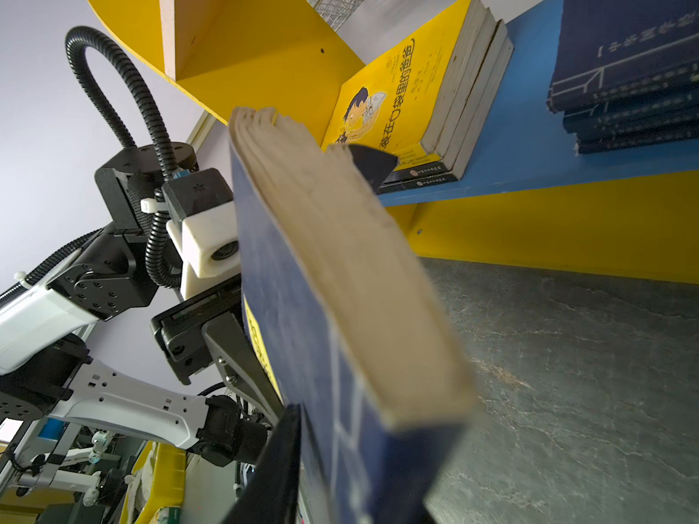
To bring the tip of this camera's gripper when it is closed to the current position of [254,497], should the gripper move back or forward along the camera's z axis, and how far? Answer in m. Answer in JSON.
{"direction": "back", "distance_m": 0.036}

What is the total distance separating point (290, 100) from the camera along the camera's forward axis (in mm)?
395

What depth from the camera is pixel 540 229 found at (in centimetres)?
34.2

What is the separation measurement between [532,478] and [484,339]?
0.120m

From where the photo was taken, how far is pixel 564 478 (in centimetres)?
25.0

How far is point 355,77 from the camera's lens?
1.318 ft

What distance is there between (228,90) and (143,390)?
420 mm

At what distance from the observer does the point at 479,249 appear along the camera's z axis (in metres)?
0.389

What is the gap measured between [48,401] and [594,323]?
0.598 m

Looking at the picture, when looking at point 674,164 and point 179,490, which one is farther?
point 179,490

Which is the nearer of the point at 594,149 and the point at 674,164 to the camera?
the point at 674,164

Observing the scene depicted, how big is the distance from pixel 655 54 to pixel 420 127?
0.139 meters

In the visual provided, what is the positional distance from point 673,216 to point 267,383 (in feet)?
1.125

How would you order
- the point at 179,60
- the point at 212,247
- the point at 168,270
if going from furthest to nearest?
the point at 179,60, the point at 168,270, the point at 212,247

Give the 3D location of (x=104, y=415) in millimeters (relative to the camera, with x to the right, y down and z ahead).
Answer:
(-339, 198, 387)

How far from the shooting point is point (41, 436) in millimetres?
687

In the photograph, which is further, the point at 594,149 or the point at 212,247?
the point at 594,149

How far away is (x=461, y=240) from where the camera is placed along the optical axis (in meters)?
0.418

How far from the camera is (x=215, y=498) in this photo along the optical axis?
621 millimetres

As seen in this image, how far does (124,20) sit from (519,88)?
398 millimetres

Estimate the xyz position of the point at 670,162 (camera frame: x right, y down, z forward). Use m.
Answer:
(0.163, -0.048, 0.162)

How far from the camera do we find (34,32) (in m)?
0.511

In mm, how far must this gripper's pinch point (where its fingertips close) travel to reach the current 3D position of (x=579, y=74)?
190

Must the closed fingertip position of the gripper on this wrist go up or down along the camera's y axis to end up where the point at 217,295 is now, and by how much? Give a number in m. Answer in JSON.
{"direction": "up", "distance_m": 0.025}

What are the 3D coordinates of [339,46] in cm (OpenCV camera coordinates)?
(-1.5, -29.4, 42.0)

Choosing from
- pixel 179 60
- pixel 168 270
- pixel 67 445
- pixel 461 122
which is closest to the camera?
pixel 168 270

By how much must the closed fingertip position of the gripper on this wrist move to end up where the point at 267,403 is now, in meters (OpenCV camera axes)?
(-0.041, 0.033, 0.082)
